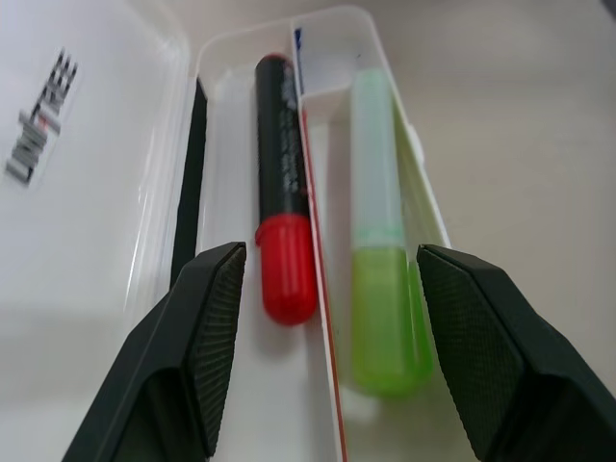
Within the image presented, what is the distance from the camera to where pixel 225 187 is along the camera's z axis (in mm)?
153

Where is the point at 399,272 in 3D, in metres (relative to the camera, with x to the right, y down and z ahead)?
(0.026, 0.011, 0.106)

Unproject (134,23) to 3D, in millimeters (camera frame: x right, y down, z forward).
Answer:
(-71, -85, 151)

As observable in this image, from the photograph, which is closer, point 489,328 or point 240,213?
point 489,328

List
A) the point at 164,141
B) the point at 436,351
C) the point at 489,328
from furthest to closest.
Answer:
1. the point at 164,141
2. the point at 436,351
3. the point at 489,328

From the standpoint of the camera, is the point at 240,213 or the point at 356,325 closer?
the point at 356,325

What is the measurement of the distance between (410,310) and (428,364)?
0.015m

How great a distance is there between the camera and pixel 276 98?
152mm

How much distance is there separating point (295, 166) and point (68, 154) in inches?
2.78

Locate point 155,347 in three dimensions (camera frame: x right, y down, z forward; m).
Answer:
(-0.025, 0.019, 0.061)

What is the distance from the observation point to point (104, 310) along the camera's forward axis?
0.351 ft

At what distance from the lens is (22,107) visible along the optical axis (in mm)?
98

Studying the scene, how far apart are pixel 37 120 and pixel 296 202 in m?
0.078

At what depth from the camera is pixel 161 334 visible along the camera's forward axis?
62 mm

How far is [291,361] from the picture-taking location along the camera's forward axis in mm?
114

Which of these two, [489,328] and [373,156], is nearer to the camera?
[489,328]

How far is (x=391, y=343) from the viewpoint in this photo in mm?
96

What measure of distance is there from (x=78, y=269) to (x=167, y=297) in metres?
0.049

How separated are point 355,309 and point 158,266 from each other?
0.065m

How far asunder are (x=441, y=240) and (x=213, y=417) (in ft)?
0.268

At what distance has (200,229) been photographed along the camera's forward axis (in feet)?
0.475

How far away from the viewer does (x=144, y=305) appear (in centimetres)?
11.6

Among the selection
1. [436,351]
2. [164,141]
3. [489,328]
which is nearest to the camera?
[489,328]
